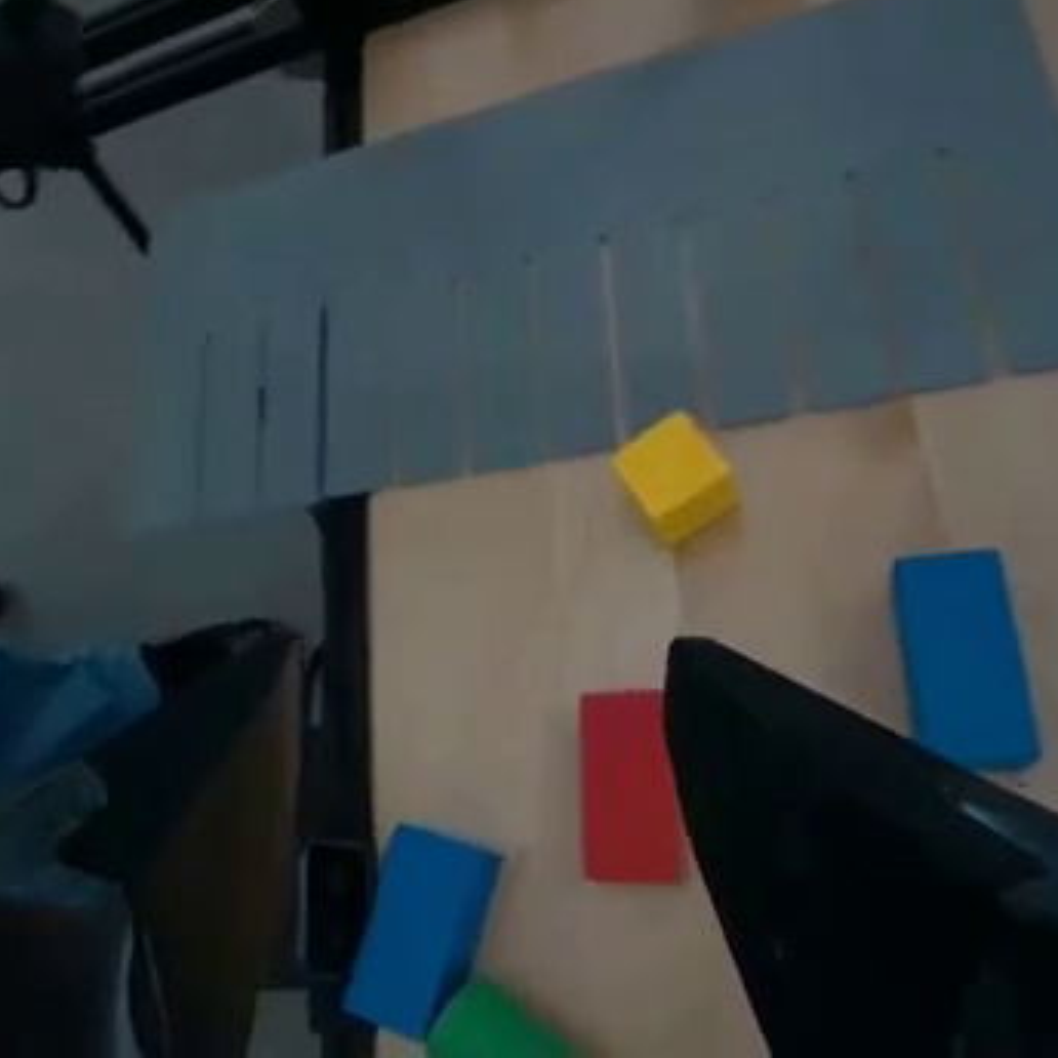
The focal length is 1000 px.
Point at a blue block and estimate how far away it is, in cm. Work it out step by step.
Location: (435, 875)
Edges: (369, 919), (476, 950)
Size in pixels = √((476 - 369)² + (950 - 919)²) = 111 px
Real size ≈ 3.5 cm
Distance = focal length × real size / size in pixels = 1000 × 3.5 / 111 = 31.5 cm
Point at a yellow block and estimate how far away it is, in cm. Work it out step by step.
Location: (675, 472)
Edges: (648, 433), (708, 522)
Size in pixels = √((708 - 648)² + (522 - 433)²) = 107 px
Real size ≈ 3.7 cm
Distance = focal length × real size / size in pixels = 1000 × 3.7 / 107 = 34.6 cm
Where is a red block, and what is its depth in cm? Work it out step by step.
Location: (635, 841)
Edges: (629, 690), (634, 881)
Size in pixels = √((634 - 629)² + (881 - 690)²) = 191 px
Real size ≈ 5.8 cm
Distance = focal length × real size / size in pixels = 1000 × 5.8 / 191 = 30.4 cm
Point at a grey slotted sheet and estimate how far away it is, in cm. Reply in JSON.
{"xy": [751, 232], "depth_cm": 38.3}
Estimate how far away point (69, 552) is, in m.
1.404
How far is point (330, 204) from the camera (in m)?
0.475
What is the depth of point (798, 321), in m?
0.363
